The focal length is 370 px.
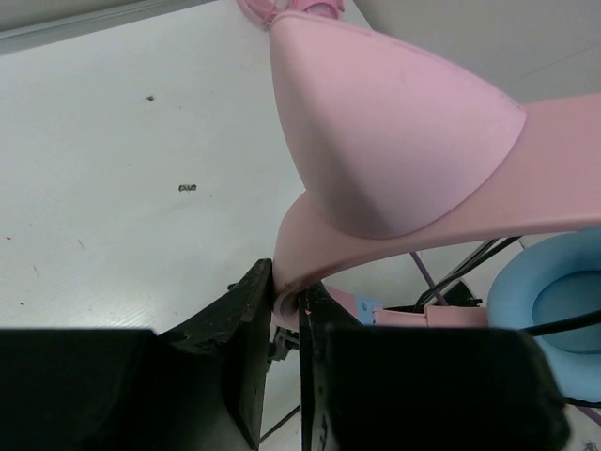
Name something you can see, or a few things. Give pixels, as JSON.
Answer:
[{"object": "pink band", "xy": [395, 142]}]

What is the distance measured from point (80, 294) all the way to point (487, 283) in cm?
72.7

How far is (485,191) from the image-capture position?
0.265ft

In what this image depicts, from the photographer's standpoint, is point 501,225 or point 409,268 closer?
point 501,225

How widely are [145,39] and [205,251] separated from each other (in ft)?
1.280

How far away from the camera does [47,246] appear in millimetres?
509

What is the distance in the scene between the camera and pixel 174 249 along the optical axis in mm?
566

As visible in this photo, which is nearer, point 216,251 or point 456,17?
point 216,251

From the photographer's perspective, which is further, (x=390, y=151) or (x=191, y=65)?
(x=191, y=65)

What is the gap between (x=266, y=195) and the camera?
0.640 meters

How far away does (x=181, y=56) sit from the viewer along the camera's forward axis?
653 millimetres

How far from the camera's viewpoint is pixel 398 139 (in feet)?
0.265

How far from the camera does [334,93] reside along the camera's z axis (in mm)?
83

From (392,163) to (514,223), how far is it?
28 millimetres

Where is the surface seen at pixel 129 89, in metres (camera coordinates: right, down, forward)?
(-0.284, -0.231, 0.606)

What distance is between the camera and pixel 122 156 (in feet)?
1.885

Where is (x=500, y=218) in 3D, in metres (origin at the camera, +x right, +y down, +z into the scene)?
(0.043, -0.002, 0.078)

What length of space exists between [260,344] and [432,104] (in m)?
0.081
